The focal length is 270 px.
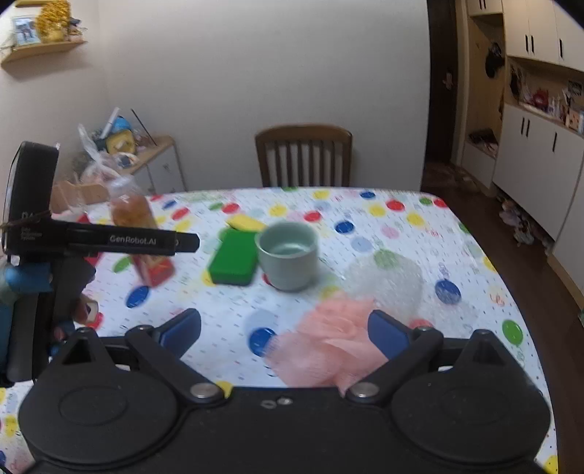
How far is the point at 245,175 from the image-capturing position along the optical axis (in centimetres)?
137.2

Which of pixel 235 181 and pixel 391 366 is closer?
pixel 391 366

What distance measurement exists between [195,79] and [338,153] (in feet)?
2.572

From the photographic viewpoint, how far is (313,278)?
419 mm

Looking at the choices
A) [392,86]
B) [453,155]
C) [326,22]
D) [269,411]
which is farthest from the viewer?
[453,155]

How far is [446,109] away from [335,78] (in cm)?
215.1

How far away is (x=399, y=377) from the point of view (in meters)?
0.060

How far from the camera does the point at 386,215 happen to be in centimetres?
54.9

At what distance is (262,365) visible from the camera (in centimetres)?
30.4

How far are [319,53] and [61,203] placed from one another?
1.253 m

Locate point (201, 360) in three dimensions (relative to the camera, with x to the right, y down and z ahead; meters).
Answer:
(-0.107, 0.142, 0.311)

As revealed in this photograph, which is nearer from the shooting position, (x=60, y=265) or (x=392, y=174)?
(x=60, y=265)

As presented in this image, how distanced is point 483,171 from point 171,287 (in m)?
2.924

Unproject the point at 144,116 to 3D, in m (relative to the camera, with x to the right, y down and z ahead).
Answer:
(-0.744, -0.693, 1.167)

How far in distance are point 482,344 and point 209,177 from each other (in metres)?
1.453

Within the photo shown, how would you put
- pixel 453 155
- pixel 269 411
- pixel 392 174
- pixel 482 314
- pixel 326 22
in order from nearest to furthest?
pixel 269 411
pixel 482 314
pixel 326 22
pixel 392 174
pixel 453 155

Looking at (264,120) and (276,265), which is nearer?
(276,265)

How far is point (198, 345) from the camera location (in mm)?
331

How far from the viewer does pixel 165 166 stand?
1.180 meters

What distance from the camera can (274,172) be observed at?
4.394 feet

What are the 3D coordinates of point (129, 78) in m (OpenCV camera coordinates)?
(-0.816, -0.881, 1.029)

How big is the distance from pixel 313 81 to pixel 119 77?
1016 mm

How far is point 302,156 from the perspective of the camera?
128.0 centimetres
